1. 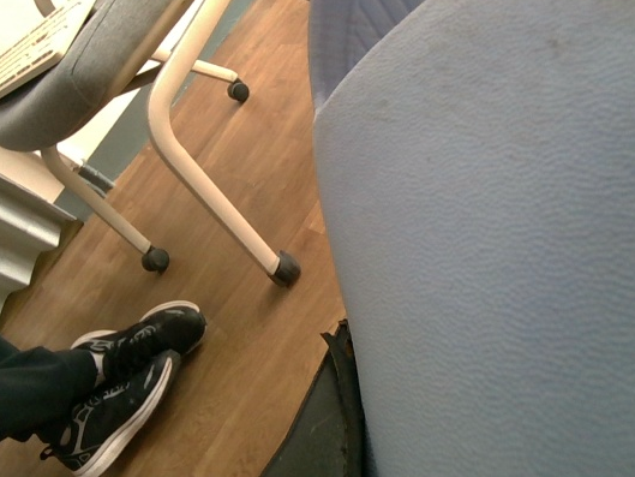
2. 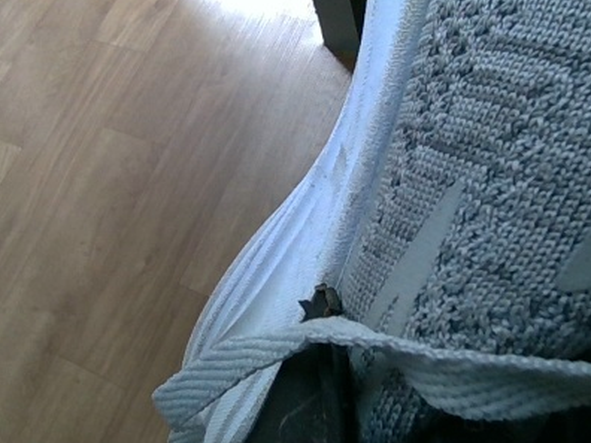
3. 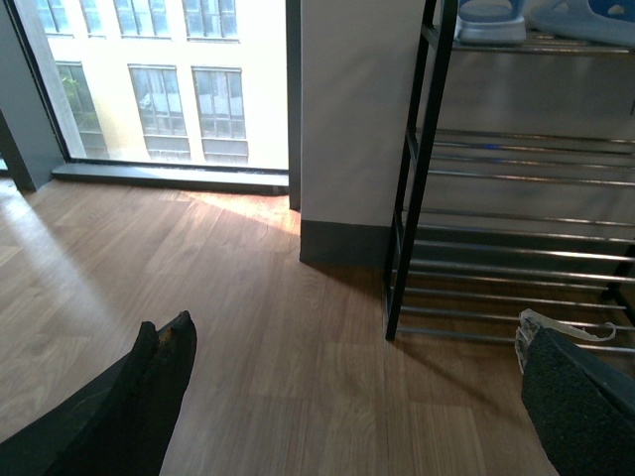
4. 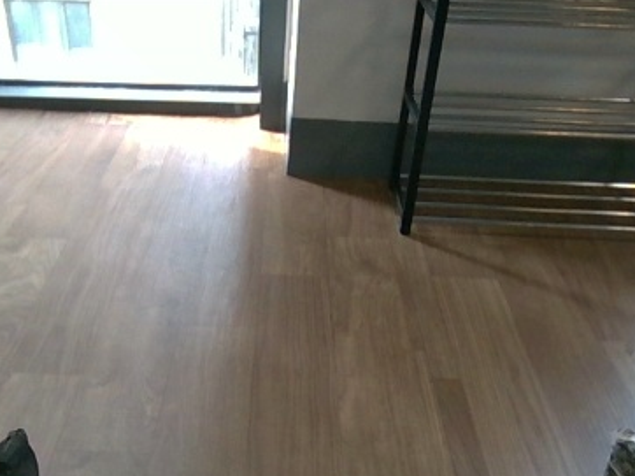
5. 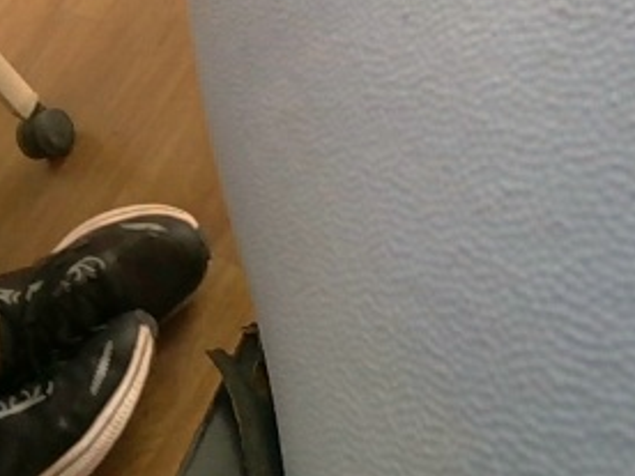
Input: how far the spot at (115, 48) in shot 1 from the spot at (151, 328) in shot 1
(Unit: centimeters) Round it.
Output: 44 cm
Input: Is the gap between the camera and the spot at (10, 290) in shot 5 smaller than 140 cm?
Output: yes
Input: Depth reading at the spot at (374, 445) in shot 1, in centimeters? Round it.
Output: 7 cm
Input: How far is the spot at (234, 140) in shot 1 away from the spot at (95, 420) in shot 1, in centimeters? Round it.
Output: 69 cm
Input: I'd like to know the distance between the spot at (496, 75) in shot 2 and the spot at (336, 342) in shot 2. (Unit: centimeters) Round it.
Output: 4 cm
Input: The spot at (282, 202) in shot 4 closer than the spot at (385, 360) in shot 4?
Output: no
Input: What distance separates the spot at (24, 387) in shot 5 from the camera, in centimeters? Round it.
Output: 68 cm
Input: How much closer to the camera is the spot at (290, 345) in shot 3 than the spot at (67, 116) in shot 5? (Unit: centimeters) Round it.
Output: 19 cm
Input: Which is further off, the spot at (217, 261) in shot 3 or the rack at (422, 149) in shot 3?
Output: the spot at (217, 261) in shot 3
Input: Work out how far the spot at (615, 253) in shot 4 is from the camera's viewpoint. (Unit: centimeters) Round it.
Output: 126 cm
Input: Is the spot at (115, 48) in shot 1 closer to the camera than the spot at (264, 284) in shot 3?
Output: yes
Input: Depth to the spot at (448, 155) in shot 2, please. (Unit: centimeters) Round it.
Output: 8 cm
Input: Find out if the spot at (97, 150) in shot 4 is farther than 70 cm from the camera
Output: yes
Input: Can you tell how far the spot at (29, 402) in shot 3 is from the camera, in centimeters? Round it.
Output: 67 cm
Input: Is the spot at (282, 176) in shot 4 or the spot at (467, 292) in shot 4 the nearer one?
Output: the spot at (467, 292) in shot 4
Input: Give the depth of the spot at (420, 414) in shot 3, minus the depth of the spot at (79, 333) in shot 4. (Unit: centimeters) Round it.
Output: -29 cm
